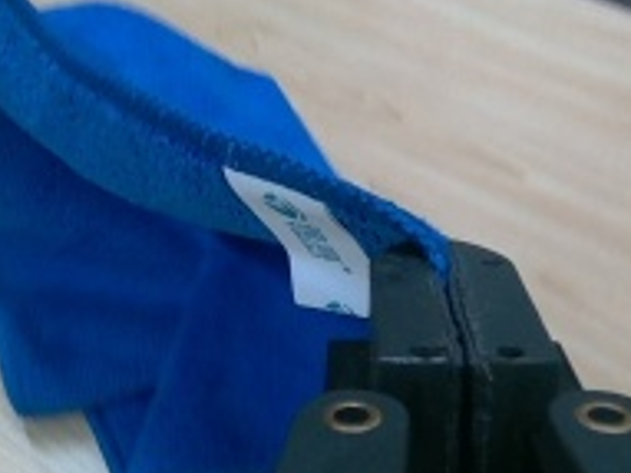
Is the spot at column 556, row 157 more in the foreground than the spot at column 523, row 391?
=> no
The spot at column 540, row 378 or the spot at column 467, row 124: which one is farther away from the camera? Answer in a sentence.
=> Of the spot at column 540, row 378 and the spot at column 467, row 124, the more remote from the camera is the spot at column 467, row 124.
At what distance from the camera does the spot at column 87, row 385 appear? Answer in a sentence.
=> The z-distance from the camera to the spot at column 87, row 385 is 25.6cm.
What is the distance between the camera and the spot at column 384, row 176? Answer in a sentence.
=> Measured from the camera, the spot at column 384, row 176 is 34.4cm away.
